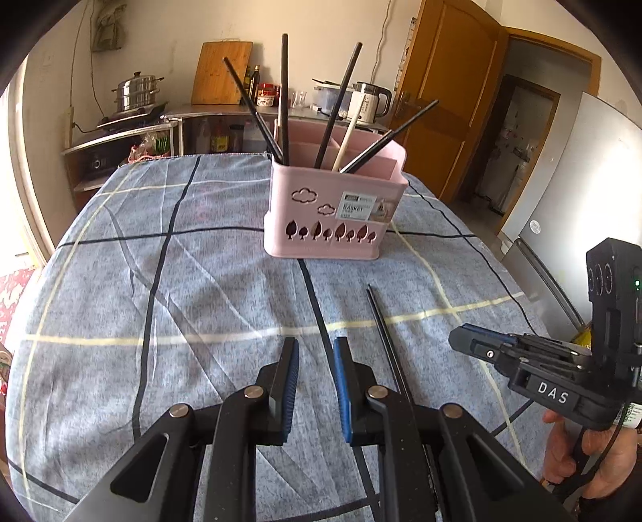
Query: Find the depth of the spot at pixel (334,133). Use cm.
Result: 27.2 cm
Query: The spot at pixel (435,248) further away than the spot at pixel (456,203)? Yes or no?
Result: no
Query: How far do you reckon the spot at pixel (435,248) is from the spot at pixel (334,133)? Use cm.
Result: 23.6 cm
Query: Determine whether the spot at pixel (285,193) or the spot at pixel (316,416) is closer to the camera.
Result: the spot at pixel (316,416)
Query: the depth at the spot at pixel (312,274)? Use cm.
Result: 27.2 cm
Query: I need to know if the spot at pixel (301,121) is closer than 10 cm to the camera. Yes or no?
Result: no
